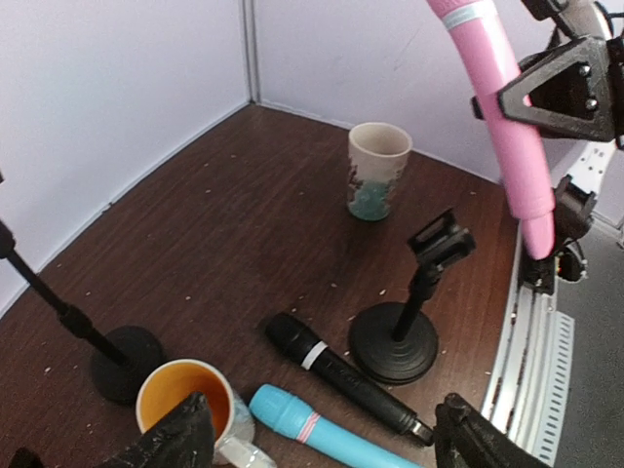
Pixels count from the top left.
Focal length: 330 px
So how far away from us is the orange-lined mug @ 174,383 in this picture, in millimetres? Answer: around 270 mm
Which of these two is further from the camera: the black microphone @ 340,371, the beige cup @ 375,171? Answer: the beige cup
Please tell me whether the light blue microphone @ 312,429 or the short stand @ 398,332 is farther from the camera. Answer: the short stand
